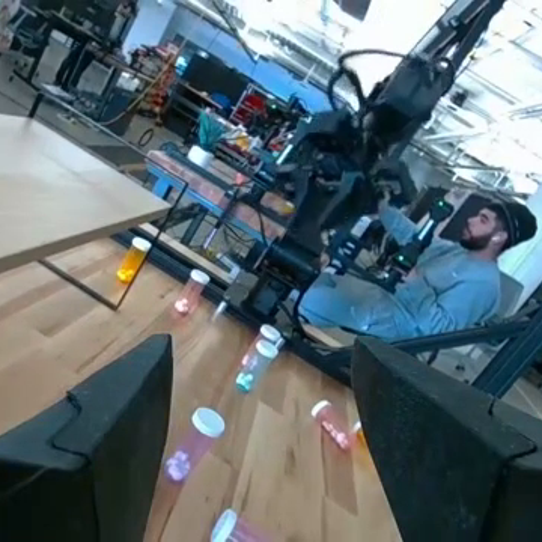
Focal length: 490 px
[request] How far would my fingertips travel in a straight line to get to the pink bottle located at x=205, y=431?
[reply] About 28 cm.
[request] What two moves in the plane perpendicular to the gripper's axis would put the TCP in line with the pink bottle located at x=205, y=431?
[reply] Left by 3 cm; down by 18 cm.
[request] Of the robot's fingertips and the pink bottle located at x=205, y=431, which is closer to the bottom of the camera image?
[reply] The pink bottle located at x=205, y=431.
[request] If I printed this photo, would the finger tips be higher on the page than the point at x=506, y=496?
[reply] Yes.
